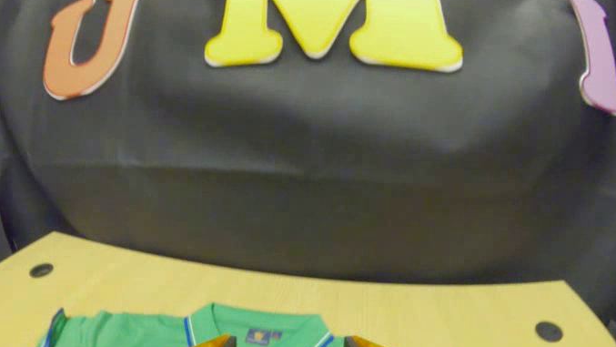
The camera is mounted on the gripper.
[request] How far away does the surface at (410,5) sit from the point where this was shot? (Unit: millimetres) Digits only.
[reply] 322
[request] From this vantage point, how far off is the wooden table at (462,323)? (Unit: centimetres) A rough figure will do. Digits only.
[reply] 31
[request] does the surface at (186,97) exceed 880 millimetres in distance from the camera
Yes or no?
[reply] no
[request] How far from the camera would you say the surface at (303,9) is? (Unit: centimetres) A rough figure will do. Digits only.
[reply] 35
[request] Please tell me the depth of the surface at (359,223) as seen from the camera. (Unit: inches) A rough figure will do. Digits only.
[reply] 16
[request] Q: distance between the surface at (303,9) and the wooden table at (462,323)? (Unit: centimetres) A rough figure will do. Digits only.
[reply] 53
